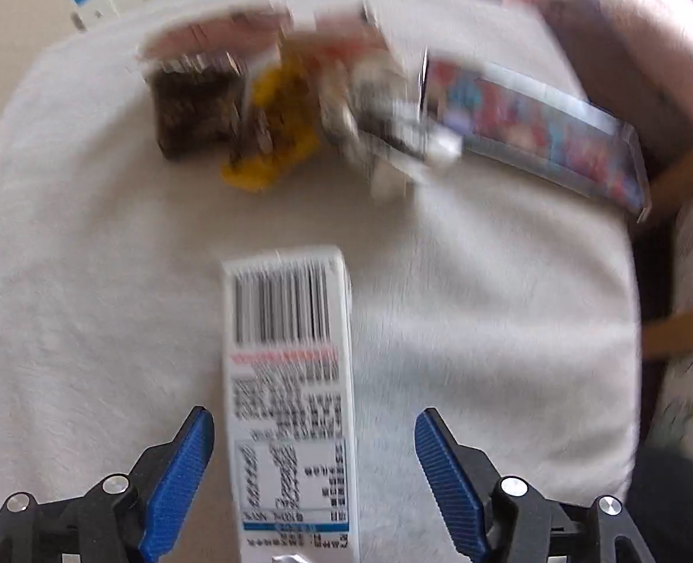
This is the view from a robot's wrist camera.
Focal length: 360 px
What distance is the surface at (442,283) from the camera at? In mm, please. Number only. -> 163
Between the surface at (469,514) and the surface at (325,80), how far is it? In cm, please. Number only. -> 17.3
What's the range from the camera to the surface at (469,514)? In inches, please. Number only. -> 2.6
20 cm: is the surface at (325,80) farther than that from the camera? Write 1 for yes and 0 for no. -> 0
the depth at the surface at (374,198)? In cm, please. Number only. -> 17.6
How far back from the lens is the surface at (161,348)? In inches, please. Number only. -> 6.1
